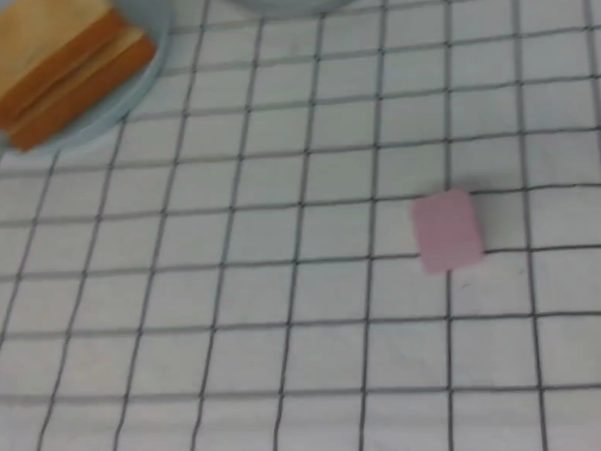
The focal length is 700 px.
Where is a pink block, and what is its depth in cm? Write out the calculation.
Location: (446, 228)
Endpoints: (437, 194), (456, 268)
Apparent size = √((456 − 437)² + (268 − 194)²) = 76 px
Real size ≈ 4.5 cm
Depth = focal length × real size / apparent size = 700 × 4.5 / 76 = 41.4 cm
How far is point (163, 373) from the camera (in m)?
0.425
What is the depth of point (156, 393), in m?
0.419
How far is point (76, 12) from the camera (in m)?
0.498
